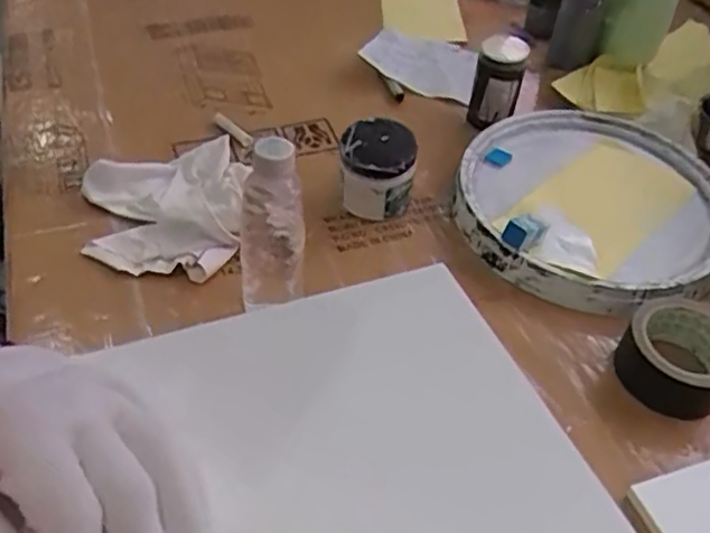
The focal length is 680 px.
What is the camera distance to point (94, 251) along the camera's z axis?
685mm

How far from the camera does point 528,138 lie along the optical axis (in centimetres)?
80.1

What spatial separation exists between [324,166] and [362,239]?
0.148 m

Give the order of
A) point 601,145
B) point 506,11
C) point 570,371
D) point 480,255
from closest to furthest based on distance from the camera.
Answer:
point 570,371, point 480,255, point 601,145, point 506,11

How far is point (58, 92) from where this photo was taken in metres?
0.900

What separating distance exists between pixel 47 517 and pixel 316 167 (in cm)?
61.6

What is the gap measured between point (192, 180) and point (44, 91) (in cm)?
31.0

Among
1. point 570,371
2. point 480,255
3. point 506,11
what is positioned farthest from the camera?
point 506,11

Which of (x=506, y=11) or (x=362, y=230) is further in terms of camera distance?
(x=506, y=11)

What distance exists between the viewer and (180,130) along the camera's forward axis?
88.6 cm

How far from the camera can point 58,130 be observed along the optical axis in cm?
84.8

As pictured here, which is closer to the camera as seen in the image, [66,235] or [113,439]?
[113,439]

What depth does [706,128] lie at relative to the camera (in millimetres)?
778

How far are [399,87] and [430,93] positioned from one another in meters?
0.042

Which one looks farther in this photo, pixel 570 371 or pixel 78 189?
pixel 78 189

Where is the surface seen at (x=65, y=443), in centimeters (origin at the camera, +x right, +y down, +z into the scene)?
(-11.1, 6.8, 26.3)

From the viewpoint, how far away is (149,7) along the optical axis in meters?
1.080

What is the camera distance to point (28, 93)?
2.954ft

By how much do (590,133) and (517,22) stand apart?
256 millimetres

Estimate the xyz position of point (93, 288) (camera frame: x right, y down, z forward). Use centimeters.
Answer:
(-25.3, 2.1, 66.2)

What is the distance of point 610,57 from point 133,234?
24.03 inches

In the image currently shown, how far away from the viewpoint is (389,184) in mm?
695

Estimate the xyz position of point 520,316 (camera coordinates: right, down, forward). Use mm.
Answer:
(162, 49, 673)
